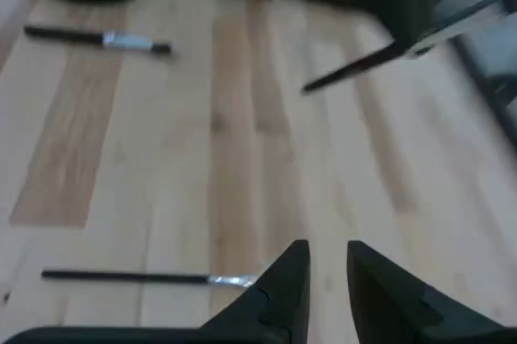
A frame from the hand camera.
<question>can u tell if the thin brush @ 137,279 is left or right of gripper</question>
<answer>left</answer>
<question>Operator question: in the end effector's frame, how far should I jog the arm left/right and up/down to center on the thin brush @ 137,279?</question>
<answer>left: 117 mm, down: 88 mm</answer>
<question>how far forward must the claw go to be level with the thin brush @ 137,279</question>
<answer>113 mm</answer>
